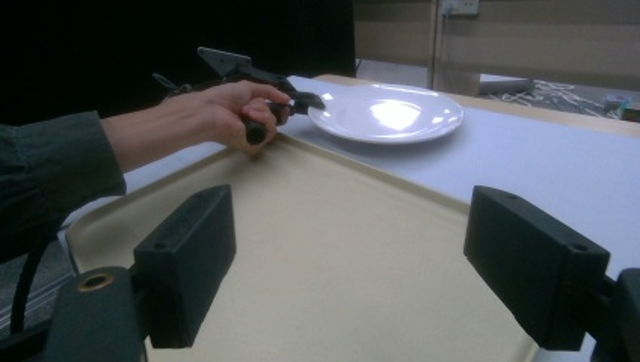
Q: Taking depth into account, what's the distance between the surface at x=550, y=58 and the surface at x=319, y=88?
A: 108.9 centimeters.
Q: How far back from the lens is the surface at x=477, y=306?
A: 21.2 centimeters.
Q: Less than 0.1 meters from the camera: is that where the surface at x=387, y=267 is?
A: No.
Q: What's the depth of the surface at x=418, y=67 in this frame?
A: 146.4 centimeters.
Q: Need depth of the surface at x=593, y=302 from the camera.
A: 6.6 centimeters.
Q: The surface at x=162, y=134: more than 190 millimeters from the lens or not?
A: Yes.
